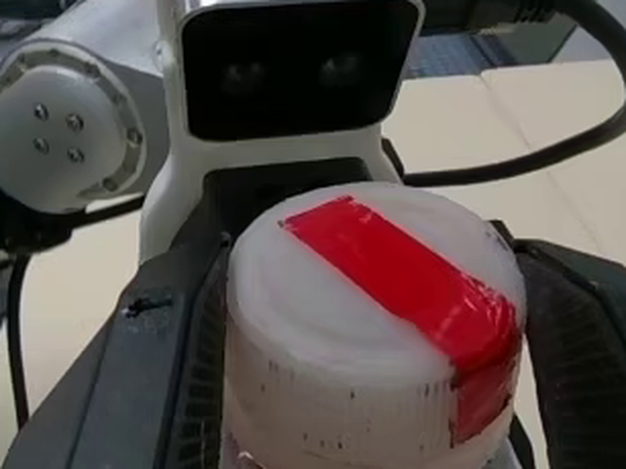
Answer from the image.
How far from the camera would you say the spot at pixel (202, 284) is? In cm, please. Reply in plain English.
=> In this image, the depth of the spot at pixel (202, 284) is roughly 8.0 cm.
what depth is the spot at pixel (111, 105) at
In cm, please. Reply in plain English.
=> From where the picture was taken, the spot at pixel (111, 105) is about 22.2 cm away.
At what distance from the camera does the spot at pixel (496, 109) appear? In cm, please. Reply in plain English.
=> The camera is separated from the spot at pixel (496, 109) by 67.1 cm.
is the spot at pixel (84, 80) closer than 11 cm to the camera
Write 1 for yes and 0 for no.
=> 0
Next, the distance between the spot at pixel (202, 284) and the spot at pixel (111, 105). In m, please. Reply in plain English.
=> A string stretched from the spot at pixel (202, 284) to the spot at pixel (111, 105) would measure 0.155 m.
